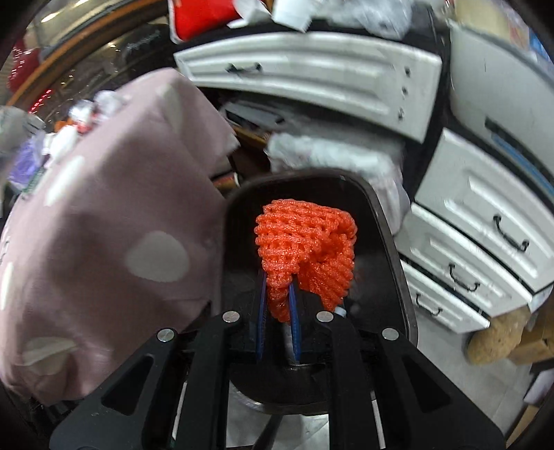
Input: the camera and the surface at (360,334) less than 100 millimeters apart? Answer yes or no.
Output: Yes
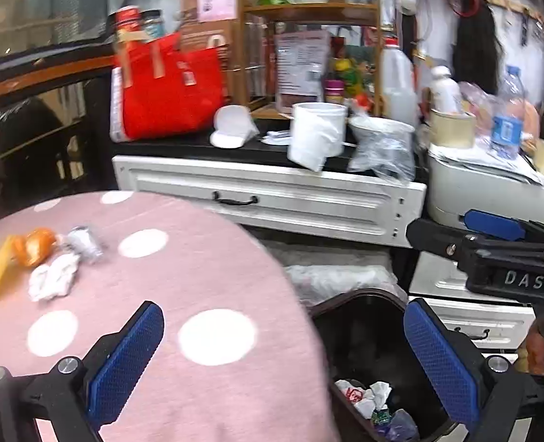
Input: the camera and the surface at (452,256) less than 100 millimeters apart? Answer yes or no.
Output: No
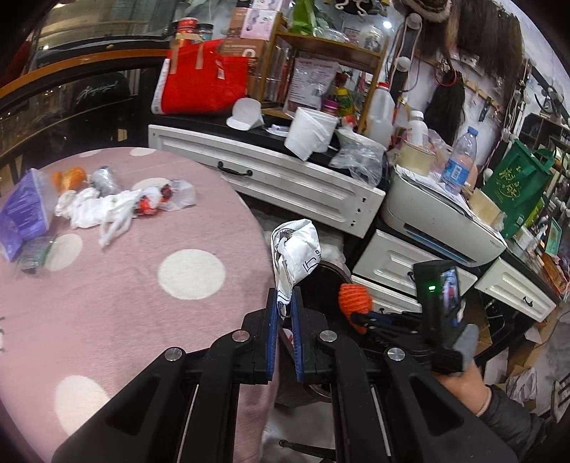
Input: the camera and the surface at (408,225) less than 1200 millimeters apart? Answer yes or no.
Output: Yes
